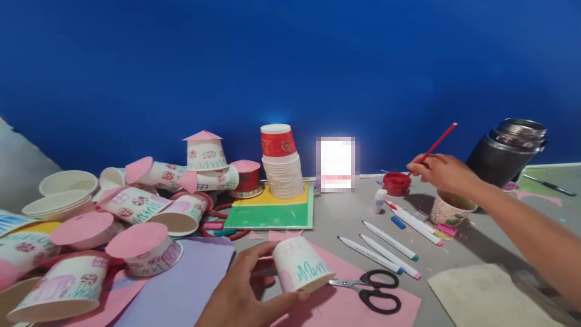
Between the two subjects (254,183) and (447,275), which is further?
(254,183)

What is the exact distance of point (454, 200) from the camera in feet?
1.290

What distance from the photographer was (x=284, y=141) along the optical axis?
1.363ft

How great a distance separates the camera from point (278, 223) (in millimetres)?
432

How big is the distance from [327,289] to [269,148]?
0.303 metres

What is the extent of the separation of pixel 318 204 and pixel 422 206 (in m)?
0.220

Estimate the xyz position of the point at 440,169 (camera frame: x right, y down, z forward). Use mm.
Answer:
(242, 13, 334)

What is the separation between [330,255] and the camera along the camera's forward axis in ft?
1.208

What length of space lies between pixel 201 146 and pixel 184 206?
0.434ft

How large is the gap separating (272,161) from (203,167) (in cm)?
11.7

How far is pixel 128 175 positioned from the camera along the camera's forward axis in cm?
43.5

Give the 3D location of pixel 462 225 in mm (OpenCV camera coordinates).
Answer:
(329, 161, 394)

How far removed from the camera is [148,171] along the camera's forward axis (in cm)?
42.9

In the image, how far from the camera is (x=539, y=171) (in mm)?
522

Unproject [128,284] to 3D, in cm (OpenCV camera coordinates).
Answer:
(-22.1, 22.4, 37.5)

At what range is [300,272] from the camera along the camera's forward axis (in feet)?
0.911

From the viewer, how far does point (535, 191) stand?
45.1 centimetres

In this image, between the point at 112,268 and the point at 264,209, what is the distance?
0.233 m

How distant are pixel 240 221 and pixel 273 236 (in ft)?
0.240
